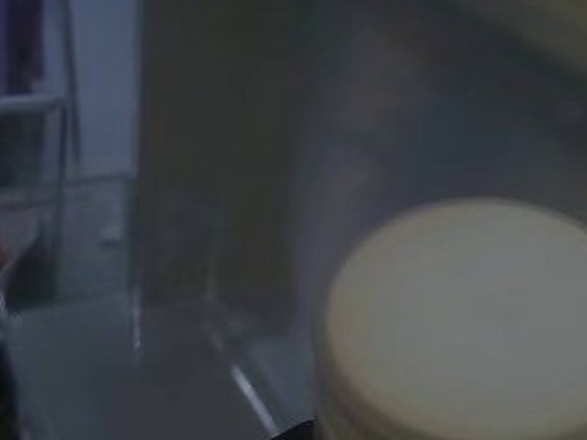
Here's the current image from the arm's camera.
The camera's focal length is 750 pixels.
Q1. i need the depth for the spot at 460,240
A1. approx. 8.5 centimetres

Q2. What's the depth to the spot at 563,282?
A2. approx. 7.9 centimetres

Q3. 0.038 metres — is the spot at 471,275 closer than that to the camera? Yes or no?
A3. no

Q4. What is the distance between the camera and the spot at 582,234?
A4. approx. 8.6 centimetres

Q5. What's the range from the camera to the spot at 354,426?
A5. approx. 7.1 centimetres

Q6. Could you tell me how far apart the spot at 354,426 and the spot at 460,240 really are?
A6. approx. 2.6 centimetres

